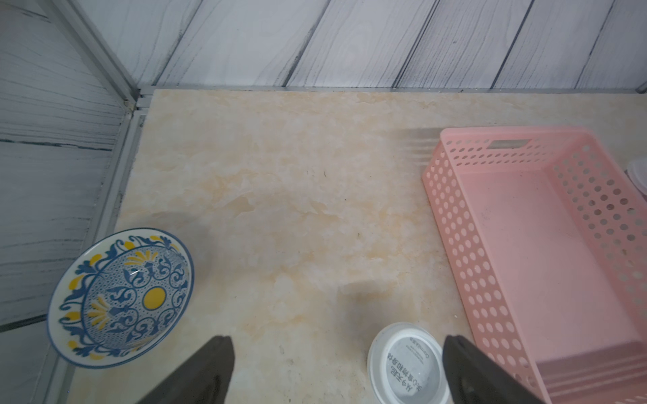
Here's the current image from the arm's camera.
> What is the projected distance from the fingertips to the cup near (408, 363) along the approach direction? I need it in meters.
0.060
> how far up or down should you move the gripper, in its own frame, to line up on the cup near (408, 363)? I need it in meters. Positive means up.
-0.115
